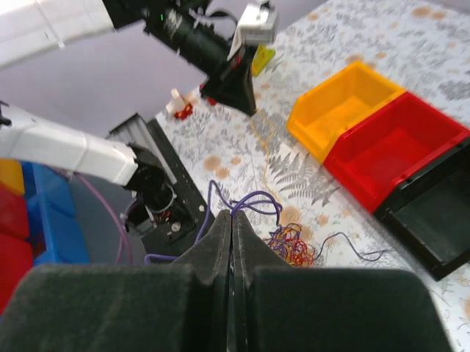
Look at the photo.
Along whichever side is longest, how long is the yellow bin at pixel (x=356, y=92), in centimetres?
In real life, the yellow bin at pixel (x=356, y=92) is about 18.0 centimetres long.
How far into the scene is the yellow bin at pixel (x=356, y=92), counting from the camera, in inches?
The yellow bin at pixel (x=356, y=92) lies at roughly 23.0 inches from the camera.
